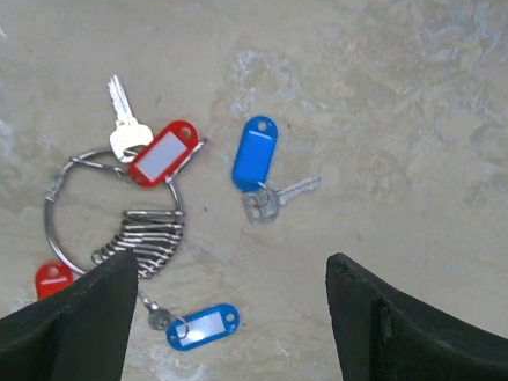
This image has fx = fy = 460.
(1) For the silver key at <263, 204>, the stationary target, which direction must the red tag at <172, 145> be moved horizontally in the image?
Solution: right
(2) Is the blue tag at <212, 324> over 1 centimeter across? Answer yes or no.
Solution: yes
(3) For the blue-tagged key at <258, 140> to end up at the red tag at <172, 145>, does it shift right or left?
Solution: left
